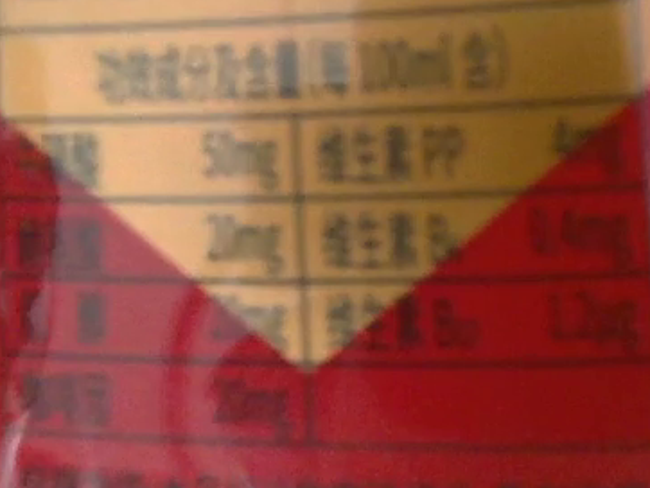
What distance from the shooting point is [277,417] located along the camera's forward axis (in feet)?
0.179

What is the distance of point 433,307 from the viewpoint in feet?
0.171

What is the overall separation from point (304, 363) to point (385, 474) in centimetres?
1.0

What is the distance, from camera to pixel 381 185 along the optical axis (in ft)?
0.170

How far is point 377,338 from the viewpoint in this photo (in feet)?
0.173

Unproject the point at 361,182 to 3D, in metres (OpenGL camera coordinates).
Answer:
(0.003, 0.005, -0.052)

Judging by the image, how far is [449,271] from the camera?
0.170 ft

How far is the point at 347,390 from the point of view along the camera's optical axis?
0.053m

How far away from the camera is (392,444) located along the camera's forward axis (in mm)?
53

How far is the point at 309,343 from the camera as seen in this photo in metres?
0.054

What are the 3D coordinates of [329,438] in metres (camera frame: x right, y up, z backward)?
(0.000, -0.015, -0.054)

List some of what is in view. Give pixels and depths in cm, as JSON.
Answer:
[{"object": "red-and-gold labelled bottle", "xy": [372, 232], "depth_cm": 5.2}]
